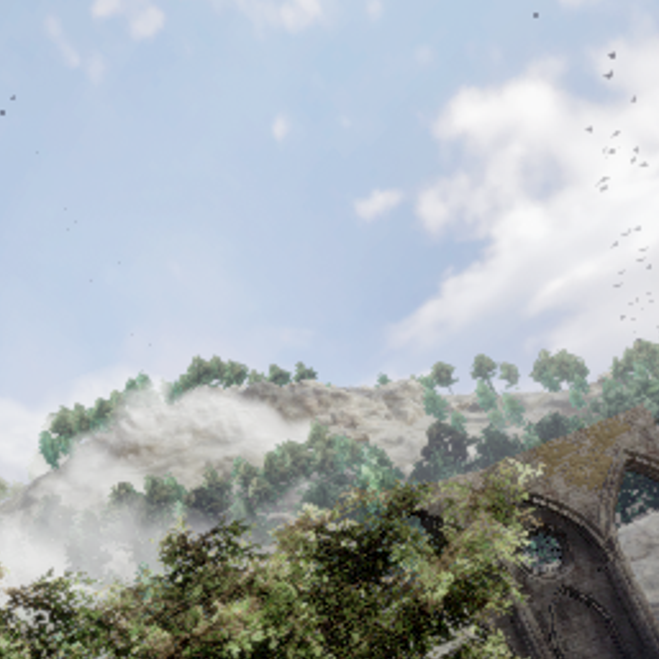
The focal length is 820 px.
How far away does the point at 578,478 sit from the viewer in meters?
32.3

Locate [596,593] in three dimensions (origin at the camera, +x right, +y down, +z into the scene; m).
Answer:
(9.68, 10.07, 30.77)

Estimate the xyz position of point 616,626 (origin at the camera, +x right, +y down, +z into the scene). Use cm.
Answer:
(1030, 1112, 3017)

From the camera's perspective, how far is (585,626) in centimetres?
3034

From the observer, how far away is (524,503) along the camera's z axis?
32096mm

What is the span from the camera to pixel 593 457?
1282 inches

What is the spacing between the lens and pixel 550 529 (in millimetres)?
31682

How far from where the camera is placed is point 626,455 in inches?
1283

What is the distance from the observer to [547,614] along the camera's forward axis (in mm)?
30340

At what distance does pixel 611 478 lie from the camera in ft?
106

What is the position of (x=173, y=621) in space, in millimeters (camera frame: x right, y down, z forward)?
(-2508, 4748, 12322)

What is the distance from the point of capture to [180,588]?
15.5 meters
